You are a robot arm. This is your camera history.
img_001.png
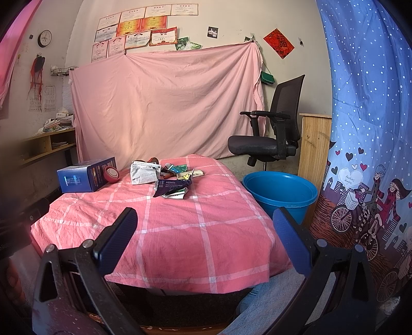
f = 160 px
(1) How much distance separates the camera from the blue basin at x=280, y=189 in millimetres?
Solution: About 576 millimeters
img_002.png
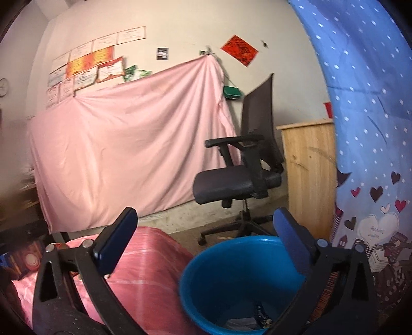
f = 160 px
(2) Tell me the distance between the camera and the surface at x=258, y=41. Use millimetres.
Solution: About 1326 millimeters
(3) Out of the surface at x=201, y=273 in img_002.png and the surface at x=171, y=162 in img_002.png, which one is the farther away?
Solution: The surface at x=171, y=162 in img_002.png
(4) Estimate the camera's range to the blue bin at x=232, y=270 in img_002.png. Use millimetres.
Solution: About 332 millimeters
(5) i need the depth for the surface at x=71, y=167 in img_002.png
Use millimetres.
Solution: About 984 millimeters
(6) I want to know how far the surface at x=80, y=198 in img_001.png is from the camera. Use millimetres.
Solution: About 324 millimeters
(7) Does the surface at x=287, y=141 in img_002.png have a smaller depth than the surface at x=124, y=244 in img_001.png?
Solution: No
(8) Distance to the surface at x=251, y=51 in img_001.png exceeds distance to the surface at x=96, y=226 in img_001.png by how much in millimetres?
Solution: About 986 millimeters
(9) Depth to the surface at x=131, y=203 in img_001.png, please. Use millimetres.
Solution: About 327 millimeters
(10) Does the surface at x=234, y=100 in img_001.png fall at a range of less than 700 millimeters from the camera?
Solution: No
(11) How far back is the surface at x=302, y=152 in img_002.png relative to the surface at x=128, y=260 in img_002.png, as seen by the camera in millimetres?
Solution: About 288 millimeters
